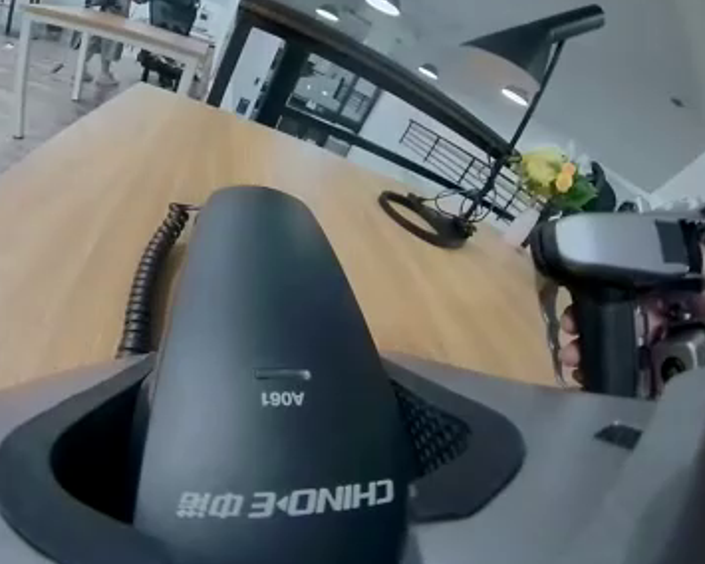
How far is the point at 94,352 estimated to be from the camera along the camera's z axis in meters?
0.104

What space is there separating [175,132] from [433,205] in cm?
49.1

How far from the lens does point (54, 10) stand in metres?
0.507

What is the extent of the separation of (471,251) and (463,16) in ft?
16.162

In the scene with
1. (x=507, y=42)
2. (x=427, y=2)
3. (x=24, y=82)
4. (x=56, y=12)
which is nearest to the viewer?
(x=507, y=42)

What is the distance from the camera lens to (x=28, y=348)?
8.2 cm

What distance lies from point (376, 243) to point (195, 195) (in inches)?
8.37

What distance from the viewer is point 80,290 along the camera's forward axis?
114 millimetres

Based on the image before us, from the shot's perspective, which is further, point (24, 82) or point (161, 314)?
point (24, 82)

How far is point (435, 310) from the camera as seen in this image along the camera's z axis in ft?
1.044

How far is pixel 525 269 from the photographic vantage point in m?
0.728

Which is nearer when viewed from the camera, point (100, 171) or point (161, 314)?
point (161, 314)

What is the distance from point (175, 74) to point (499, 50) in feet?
9.032

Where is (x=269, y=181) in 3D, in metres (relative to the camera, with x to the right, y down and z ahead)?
(-0.095, -0.117, 0.330)

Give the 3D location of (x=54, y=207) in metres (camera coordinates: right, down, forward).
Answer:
(-0.188, -0.039, 0.126)

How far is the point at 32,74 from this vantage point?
1168 mm

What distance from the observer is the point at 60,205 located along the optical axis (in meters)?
0.130
